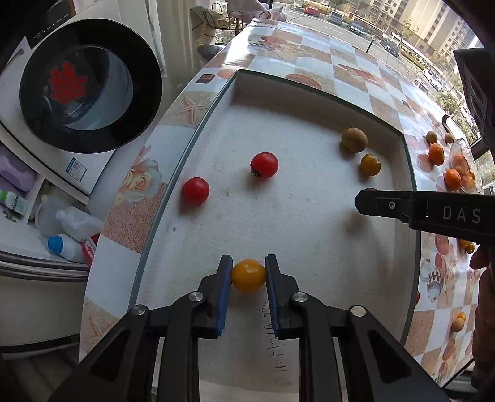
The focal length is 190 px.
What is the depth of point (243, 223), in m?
0.14
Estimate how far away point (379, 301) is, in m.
0.13
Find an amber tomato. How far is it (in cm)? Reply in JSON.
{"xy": [370, 164], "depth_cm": 15.6}
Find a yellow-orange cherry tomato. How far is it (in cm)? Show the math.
Position in the image: (248, 275)
Endpoints: (248, 258), (248, 293)
Size in pixels = 293 - 258 = 35 px
True size ~ 2.2 cm
Depth = focal length * true size / size in pixels = 190 * 2.2 / 35 = 11.9 cm
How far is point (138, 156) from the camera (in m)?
0.16
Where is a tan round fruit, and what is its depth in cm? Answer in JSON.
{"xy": [354, 140], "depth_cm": 16.1}
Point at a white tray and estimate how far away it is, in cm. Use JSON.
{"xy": [309, 235], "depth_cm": 14.5}
